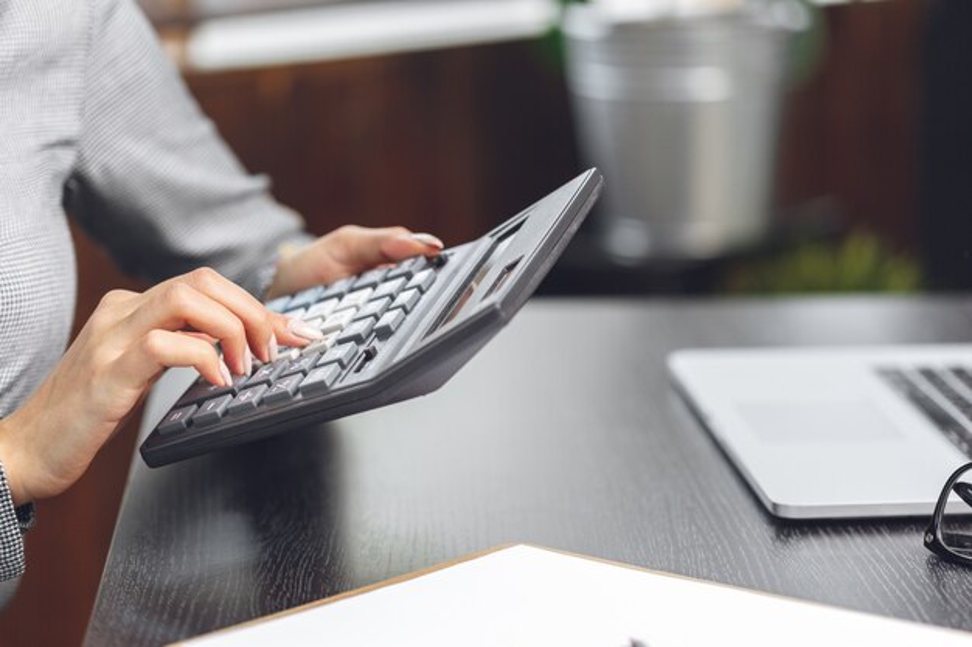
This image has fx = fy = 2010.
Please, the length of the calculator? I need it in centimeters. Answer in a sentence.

End to end, the calculator spans about 19.5 centimeters.

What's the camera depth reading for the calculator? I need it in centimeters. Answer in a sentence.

Along the camera's viewing axis, the calculator is 75.0 centimeters out.

